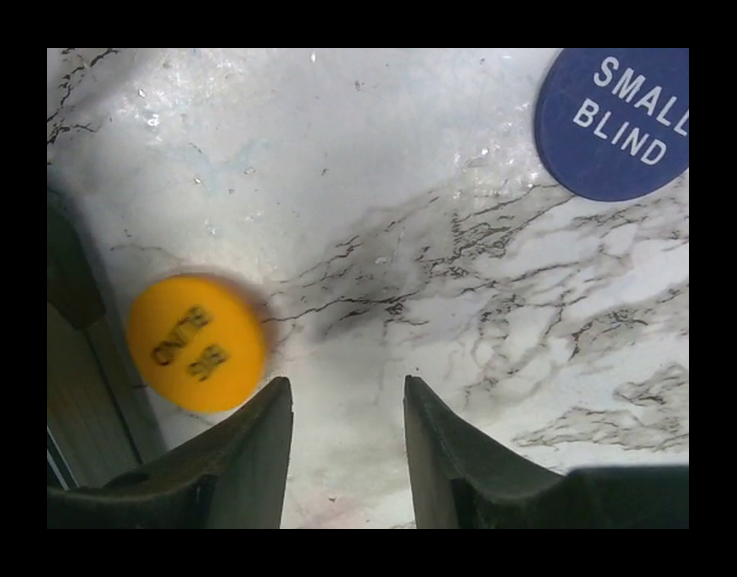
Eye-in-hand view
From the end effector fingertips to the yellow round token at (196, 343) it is 5.2 cm.
